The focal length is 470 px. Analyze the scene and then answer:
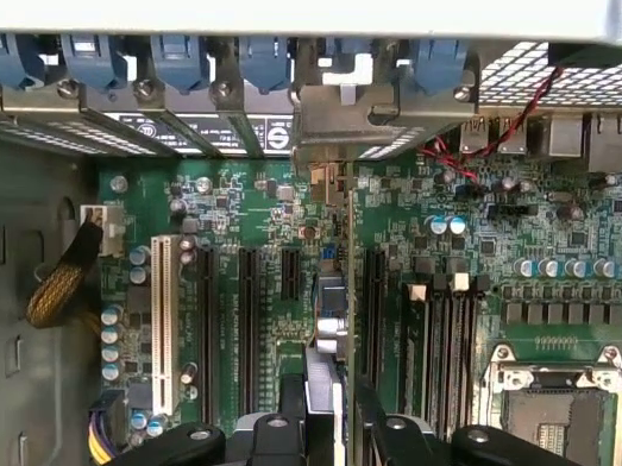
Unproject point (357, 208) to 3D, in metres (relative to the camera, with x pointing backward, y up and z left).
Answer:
(-0.233, 0.012, -0.023)

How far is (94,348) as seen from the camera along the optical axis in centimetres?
23.3

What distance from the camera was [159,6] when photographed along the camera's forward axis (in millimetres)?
77

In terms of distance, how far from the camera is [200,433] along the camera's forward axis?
0.101m

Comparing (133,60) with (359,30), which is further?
(133,60)

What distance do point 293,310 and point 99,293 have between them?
98 millimetres

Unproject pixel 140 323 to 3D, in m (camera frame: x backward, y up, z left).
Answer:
(-0.229, -0.046, 0.085)

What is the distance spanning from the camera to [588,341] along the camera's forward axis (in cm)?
24.1

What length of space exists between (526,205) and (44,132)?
0.205 meters

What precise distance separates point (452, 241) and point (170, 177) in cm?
14.3

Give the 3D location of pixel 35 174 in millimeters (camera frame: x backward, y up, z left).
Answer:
(-183, 24, 111)

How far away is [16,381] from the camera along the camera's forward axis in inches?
6.64

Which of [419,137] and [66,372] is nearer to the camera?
[419,137]

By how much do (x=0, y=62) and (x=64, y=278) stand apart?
0.266 feet

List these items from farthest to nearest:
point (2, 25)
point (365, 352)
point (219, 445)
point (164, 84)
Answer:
point (365, 352) → point (164, 84) → point (219, 445) → point (2, 25)

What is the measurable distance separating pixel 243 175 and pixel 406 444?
0.161 metres

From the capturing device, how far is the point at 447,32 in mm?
80

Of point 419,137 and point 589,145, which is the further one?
point 589,145

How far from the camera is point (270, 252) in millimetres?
232

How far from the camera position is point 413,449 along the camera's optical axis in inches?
3.65

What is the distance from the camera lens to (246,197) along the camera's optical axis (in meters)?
0.230

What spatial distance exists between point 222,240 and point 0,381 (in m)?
0.109

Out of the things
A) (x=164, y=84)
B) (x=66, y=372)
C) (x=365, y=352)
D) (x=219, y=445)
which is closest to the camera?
(x=219, y=445)
